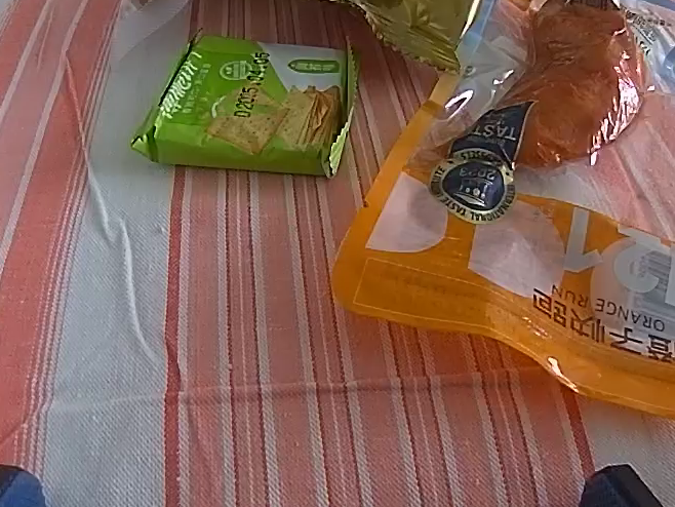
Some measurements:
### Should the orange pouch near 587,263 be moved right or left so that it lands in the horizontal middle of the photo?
Left

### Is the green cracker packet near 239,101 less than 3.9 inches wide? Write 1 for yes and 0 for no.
1

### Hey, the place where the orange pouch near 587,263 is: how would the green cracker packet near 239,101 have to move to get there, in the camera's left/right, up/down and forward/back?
Right: 3.2 inches / down: 1.7 inches / back: 1.1 inches

